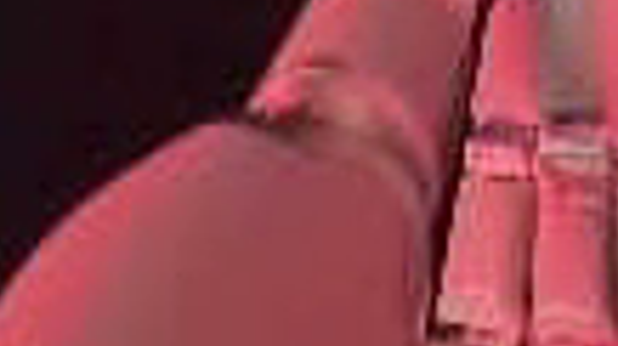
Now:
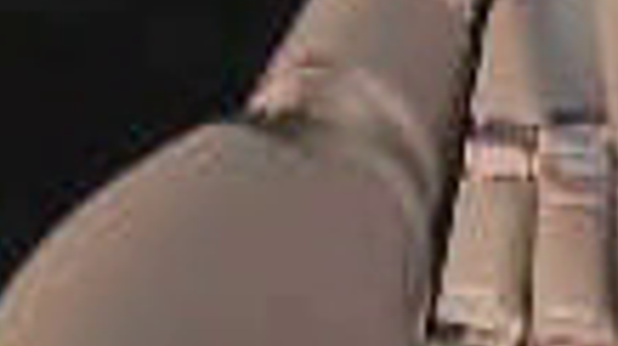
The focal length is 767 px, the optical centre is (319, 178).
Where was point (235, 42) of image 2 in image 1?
[241, 15]
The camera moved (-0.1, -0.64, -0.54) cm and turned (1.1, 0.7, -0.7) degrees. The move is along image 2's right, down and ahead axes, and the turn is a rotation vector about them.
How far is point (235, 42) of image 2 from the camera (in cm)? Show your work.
Match in image 1: (241, 15)
Lens distortion: too large to triangulate
Estimated depth ≈ 70.7 cm
